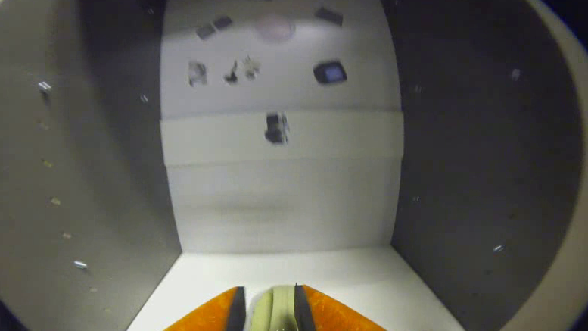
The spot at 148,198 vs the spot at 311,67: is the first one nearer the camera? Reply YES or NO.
YES.
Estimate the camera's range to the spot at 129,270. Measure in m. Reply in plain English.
About 0.194 metres from the camera.
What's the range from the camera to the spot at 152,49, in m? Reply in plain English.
Roughly 0.266 metres.
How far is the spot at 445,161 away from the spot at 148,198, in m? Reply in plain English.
~0.345 metres
